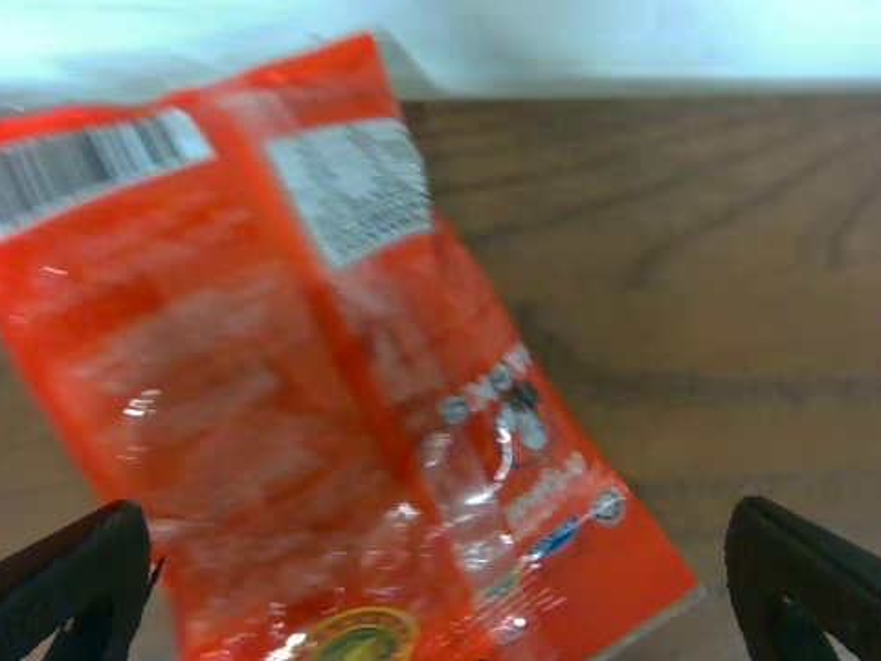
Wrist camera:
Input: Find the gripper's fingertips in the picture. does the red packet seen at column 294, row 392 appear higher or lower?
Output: Higher
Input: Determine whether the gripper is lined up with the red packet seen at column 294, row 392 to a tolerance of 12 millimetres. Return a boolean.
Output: False
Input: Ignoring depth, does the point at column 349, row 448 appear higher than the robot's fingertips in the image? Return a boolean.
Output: True
